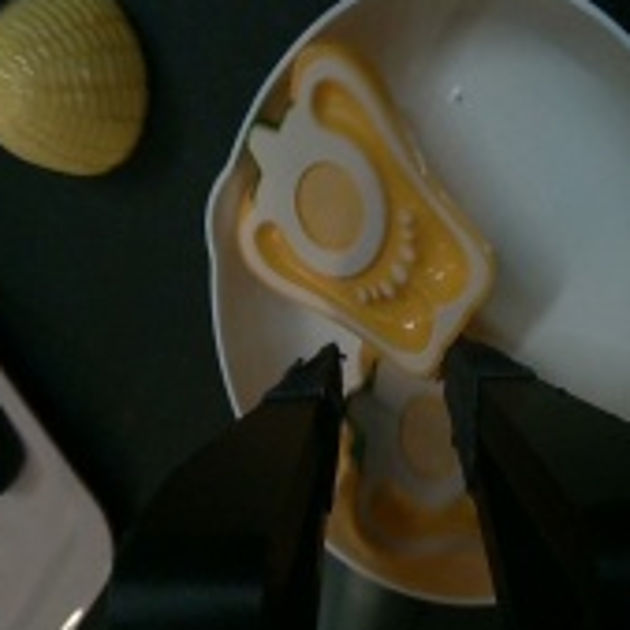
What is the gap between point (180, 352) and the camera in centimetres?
18.6

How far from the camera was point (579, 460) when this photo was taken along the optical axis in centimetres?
8.3

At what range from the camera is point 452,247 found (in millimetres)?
128

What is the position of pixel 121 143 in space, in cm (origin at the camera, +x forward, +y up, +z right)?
(16.7, 3.6, -5.4)

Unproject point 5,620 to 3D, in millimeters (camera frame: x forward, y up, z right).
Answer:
(227, -85, -114)

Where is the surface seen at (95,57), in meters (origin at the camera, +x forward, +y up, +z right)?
(0.156, 0.050, -0.057)

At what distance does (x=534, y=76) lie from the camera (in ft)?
0.438

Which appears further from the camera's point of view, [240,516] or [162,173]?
[162,173]

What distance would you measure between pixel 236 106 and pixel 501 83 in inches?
2.83

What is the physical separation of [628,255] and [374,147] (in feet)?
0.217

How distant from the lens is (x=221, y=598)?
0.235ft

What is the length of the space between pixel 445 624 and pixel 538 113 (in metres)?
0.117

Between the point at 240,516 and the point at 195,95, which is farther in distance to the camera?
the point at 195,95

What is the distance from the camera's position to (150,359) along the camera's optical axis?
0.624 feet

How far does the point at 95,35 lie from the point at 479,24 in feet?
0.323

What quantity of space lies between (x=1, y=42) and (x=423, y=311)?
0.114 metres

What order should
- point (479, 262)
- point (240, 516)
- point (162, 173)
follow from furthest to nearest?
point (162, 173) → point (479, 262) → point (240, 516)

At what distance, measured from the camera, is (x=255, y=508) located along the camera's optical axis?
3.17 inches

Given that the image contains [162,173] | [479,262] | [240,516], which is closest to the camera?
[240,516]

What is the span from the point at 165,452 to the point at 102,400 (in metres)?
0.025

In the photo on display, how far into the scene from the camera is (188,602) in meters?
0.072

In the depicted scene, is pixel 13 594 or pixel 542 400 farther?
pixel 13 594

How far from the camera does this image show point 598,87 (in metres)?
0.129
